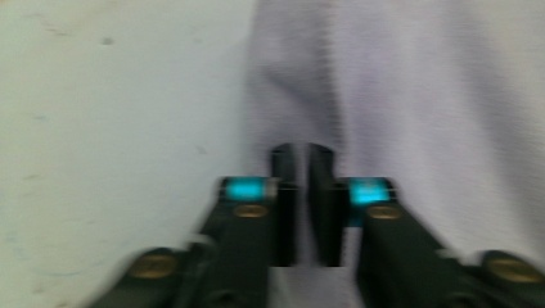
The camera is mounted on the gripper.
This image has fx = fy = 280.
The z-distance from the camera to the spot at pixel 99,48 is 7 in.
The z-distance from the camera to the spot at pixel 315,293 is 3 in.
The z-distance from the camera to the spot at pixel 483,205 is 4 in.
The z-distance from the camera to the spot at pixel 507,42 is 5 in.
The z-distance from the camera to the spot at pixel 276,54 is 6 in.
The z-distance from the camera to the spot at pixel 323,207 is 3 in.
